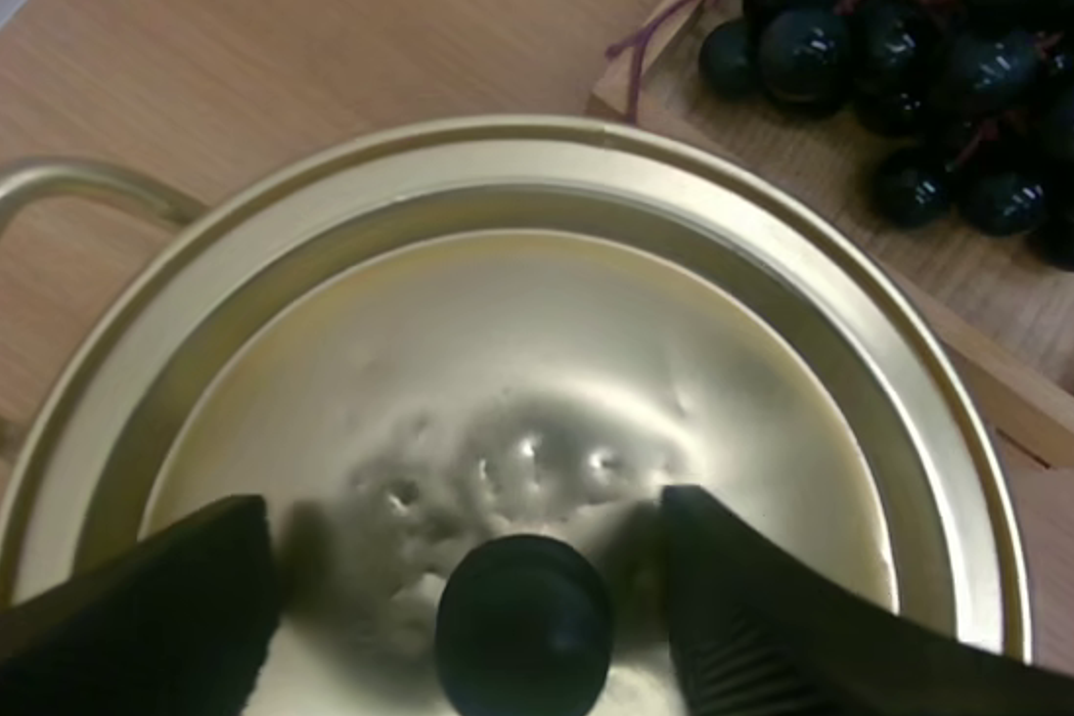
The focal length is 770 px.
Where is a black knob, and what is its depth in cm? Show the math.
Position in the image: (523, 636)
Edge pixels: (435, 639), (613, 639)
Size in pixels = 613 - 435 = 178 px
Real size ≈ 2.4 cm
Distance = focal length * real size / size in pixels = 770 * 2.4 / 178 = 10.4 cm
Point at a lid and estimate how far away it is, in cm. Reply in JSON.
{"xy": [564, 362], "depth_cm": 13.1}
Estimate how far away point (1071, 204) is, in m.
0.175
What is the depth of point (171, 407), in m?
0.126
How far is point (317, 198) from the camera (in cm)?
12.7
